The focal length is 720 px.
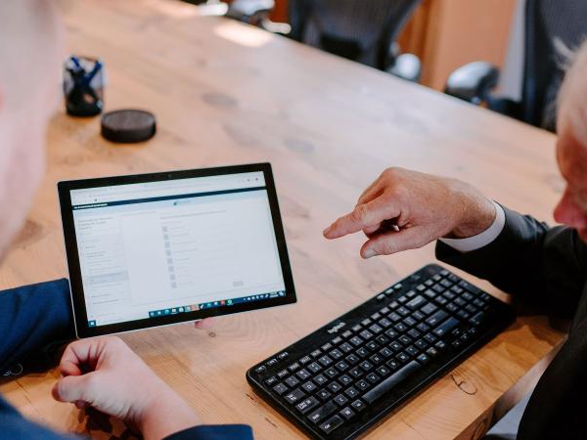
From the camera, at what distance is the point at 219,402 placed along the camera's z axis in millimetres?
889

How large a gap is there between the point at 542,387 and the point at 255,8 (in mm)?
1720

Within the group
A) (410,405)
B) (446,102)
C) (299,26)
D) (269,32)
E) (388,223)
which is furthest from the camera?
(299,26)

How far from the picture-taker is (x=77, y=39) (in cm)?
197

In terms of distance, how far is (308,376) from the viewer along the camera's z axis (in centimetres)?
90

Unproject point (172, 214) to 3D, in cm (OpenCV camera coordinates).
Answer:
(-16, -1, 97)

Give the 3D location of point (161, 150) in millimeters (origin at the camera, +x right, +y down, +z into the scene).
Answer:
(-269, -143, 1463)

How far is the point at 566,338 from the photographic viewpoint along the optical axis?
105 centimetres

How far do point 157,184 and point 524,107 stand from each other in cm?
139

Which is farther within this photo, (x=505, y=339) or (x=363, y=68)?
(x=363, y=68)

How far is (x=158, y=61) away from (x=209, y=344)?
1107mm

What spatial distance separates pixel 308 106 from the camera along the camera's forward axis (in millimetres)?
1702

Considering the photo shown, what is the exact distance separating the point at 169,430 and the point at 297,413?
0.16 metres

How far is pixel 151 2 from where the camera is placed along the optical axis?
231 cm

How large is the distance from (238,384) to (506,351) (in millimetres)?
384

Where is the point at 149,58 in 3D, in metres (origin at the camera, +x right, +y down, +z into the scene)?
(-0.38, -0.43, 1.90)

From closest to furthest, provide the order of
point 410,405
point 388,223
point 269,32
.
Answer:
1. point 410,405
2. point 388,223
3. point 269,32

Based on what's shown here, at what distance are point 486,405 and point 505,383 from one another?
0.06 metres

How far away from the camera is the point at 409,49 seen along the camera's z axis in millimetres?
3649

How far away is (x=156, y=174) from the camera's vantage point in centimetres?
97

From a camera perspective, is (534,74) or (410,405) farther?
(534,74)

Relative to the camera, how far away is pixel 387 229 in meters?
1.08

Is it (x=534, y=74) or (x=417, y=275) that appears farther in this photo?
(x=534, y=74)
